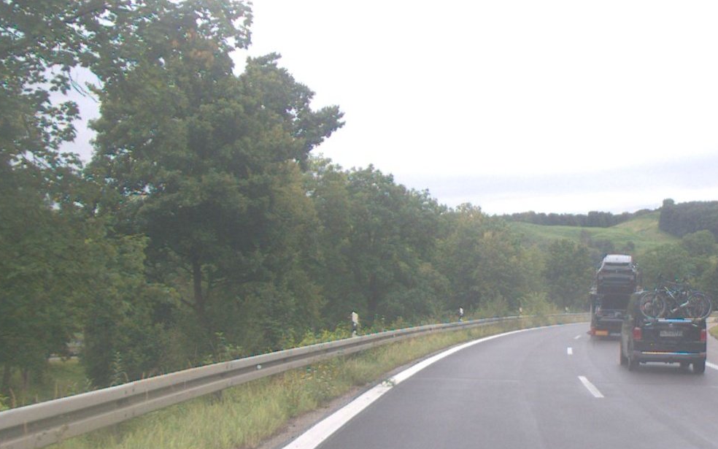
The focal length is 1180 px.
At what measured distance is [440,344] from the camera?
39.5 m

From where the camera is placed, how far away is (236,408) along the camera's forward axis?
46.9ft

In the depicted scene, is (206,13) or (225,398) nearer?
(225,398)

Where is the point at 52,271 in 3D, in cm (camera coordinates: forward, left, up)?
(1718, 426, -65)

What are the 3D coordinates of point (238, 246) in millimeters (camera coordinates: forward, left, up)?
(30718, 3044, -543)

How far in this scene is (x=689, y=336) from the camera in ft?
86.6

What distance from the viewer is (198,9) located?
56.4ft

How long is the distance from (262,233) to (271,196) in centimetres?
118

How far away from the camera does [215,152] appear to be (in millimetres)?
29956

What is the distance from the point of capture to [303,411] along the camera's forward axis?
15.8 m

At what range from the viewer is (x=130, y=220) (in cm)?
2921

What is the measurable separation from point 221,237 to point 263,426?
1771 cm

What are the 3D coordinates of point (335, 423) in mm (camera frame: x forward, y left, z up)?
(15176, 303, -2434)

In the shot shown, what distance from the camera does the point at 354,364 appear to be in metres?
21.7

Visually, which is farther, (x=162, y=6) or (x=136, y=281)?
(x=136, y=281)

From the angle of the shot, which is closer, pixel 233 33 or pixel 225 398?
pixel 225 398

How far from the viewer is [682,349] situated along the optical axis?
87.4ft

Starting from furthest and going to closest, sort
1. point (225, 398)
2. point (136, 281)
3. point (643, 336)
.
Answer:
point (643, 336), point (136, 281), point (225, 398)

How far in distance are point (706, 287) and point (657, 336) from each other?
1624 millimetres

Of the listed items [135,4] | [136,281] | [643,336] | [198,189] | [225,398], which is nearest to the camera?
[225,398]

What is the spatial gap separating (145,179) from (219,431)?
17439 mm

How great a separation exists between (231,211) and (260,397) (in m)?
13.3

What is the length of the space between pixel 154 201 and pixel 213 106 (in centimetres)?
275
